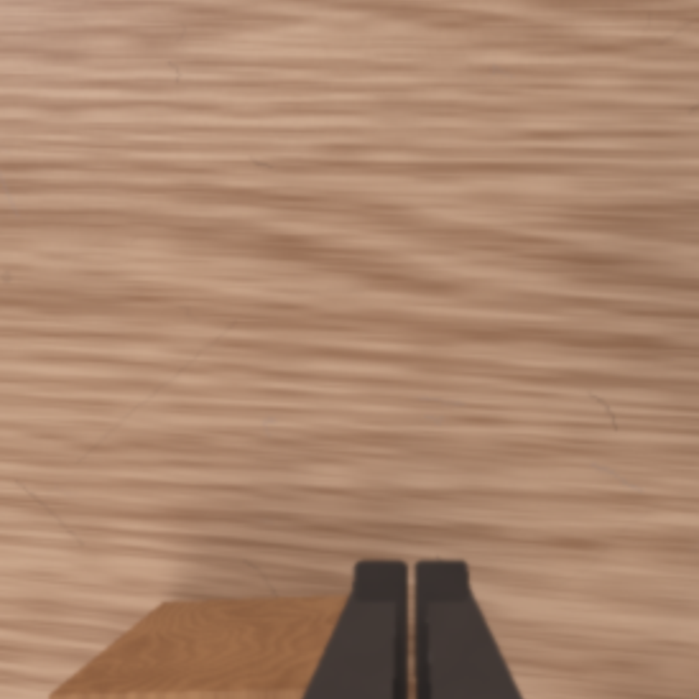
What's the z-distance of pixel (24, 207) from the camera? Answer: Roughly 19.8 centimeters.
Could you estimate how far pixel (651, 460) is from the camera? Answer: The depth is 17.3 centimeters.
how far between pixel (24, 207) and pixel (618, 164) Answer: Around 13.0 centimeters, point to point.
